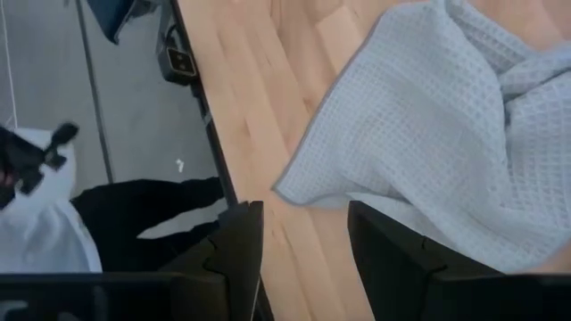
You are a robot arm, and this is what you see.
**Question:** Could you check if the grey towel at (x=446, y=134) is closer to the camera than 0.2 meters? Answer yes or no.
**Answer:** no

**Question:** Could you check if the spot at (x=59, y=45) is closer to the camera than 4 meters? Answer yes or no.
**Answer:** yes

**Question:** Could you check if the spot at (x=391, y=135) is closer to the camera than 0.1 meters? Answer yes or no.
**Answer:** no

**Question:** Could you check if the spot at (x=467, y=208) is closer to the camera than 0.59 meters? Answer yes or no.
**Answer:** yes

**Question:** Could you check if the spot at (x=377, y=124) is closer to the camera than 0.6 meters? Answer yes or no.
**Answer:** yes

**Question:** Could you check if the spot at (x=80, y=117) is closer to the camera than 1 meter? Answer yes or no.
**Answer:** no

